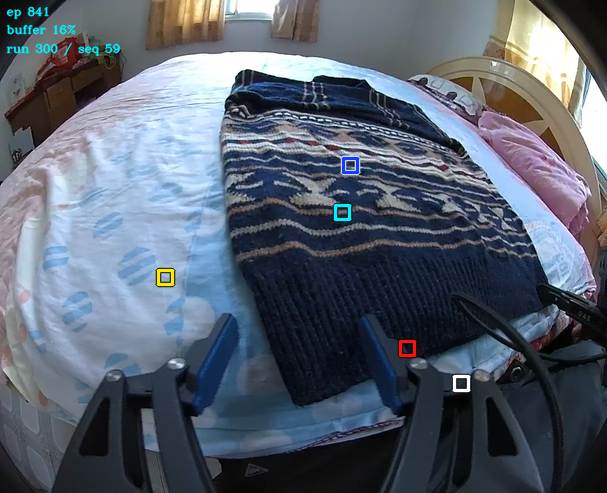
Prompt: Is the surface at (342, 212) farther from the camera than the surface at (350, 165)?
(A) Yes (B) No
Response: B

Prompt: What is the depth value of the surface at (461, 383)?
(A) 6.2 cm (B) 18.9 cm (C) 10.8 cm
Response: A

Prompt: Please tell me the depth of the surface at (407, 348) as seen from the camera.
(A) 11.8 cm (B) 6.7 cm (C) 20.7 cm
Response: A

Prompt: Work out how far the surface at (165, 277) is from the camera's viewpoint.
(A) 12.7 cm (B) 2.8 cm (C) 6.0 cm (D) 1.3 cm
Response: A

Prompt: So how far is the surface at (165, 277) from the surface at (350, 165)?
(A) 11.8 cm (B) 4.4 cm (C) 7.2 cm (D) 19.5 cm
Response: D

